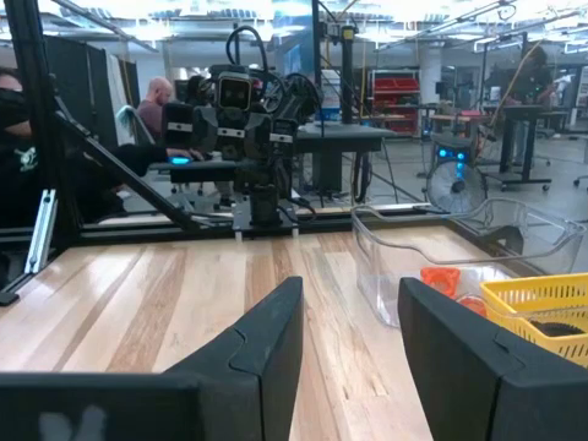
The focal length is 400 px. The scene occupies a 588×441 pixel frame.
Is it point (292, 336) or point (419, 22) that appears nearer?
point (292, 336)

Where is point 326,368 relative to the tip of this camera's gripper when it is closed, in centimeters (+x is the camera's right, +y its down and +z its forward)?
(1.6, 12.3, 27.4)

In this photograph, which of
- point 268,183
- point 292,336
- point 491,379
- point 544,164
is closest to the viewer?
point 491,379

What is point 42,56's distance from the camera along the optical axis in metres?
0.64

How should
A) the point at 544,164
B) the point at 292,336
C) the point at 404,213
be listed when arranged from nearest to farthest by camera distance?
the point at 292,336
the point at 404,213
the point at 544,164

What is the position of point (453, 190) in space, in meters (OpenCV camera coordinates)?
(1.371, -0.256, 3.350)

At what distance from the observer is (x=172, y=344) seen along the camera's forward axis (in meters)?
0.43

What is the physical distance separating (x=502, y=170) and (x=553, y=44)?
137.6 cm

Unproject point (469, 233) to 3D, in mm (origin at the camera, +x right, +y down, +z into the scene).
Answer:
(315, 23, 698)

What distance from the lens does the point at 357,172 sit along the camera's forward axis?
1.67 meters

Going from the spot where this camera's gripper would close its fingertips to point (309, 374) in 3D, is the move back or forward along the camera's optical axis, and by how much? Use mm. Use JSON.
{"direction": "forward", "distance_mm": 267}

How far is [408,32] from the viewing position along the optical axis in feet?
13.30

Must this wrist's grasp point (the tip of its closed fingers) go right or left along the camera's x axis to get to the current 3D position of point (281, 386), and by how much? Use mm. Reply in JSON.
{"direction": "left", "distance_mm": 18}

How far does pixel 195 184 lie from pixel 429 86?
3.63 metres

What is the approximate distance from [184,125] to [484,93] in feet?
14.02

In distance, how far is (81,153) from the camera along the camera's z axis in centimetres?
73.8

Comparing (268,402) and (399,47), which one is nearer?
(268,402)

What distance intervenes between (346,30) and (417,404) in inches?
60.82

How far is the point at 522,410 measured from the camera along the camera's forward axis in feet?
0.17

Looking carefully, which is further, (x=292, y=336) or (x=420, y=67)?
(x=420, y=67)

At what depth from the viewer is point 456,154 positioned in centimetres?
372.3

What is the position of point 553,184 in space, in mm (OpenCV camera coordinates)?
(2807, -391, 4159)

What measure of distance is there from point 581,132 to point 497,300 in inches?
194.15

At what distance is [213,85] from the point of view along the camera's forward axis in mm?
612

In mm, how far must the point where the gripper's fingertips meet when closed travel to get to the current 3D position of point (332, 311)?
387

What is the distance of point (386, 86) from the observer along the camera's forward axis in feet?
13.81

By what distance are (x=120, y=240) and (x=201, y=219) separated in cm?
14.8
